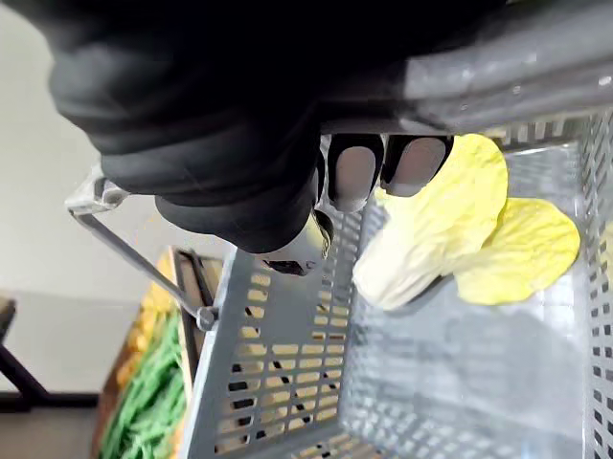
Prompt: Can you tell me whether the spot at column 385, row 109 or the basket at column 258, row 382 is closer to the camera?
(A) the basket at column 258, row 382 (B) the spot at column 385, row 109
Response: (B)

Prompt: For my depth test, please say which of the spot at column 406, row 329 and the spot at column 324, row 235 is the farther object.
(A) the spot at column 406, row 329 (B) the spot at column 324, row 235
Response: (A)

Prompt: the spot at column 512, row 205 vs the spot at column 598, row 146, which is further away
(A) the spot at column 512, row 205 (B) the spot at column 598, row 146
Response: (A)

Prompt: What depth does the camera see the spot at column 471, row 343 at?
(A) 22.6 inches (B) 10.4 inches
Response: (B)

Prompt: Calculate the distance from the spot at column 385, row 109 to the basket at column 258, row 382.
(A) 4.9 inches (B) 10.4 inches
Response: (B)

